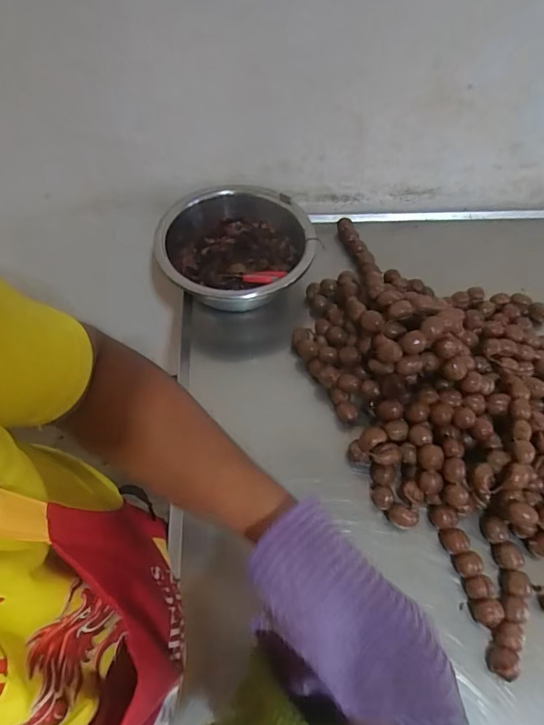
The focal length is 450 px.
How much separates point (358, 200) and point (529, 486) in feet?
2.131

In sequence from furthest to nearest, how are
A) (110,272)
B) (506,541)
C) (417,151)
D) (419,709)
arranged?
(110,272) > (417,151) > (506,541) > (419,709)

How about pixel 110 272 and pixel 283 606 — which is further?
pixel 110 272

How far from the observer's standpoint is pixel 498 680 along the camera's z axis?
0.567 m

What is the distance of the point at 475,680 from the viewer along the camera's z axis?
0.564 meters

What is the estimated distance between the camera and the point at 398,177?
0.946 metres

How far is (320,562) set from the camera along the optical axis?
12.31 inches

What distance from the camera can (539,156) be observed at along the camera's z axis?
94.2 centimetres

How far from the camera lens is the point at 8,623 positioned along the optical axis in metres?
0.251

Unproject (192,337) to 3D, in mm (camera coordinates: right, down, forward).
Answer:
(-164, -52, 928)

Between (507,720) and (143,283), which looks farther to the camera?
(143,283)

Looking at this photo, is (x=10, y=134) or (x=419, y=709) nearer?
(x=419, y=709)

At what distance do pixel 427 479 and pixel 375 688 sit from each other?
0.408m

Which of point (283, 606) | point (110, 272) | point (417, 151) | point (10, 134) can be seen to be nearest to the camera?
point (283, 606)

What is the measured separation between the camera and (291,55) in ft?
2.168

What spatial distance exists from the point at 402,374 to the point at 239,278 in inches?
13.37

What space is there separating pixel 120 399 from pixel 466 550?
51.2cm

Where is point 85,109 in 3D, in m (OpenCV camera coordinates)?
(-0.306, -0.415, 0.738)

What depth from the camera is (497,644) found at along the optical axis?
1.851 ft

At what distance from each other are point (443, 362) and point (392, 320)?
0.336 feet

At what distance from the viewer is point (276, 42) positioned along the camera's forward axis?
0.628 meters

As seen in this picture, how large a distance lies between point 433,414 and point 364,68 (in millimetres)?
534

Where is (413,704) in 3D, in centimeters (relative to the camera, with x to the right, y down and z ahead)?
(8.2, 19.8, 26.0)
